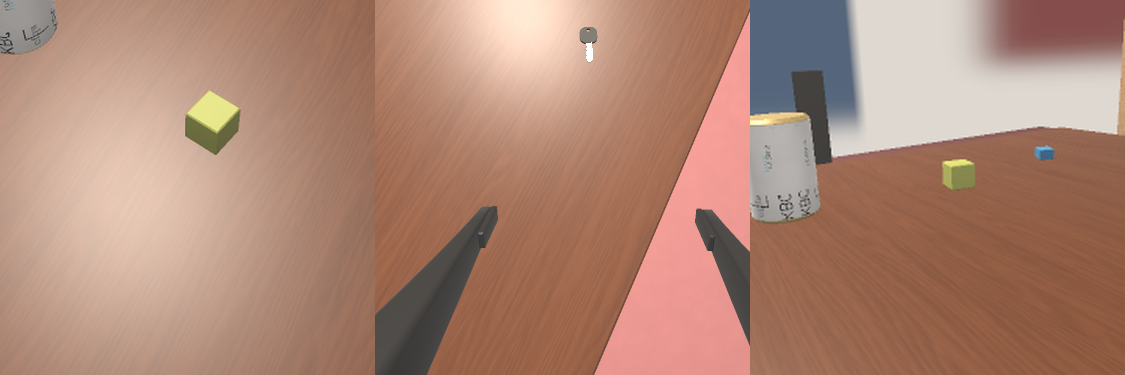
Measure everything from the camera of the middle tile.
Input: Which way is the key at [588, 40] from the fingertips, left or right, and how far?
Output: 1.0 cm to the left, more or less.
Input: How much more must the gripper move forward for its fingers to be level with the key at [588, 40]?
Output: 27.7 cm or so.
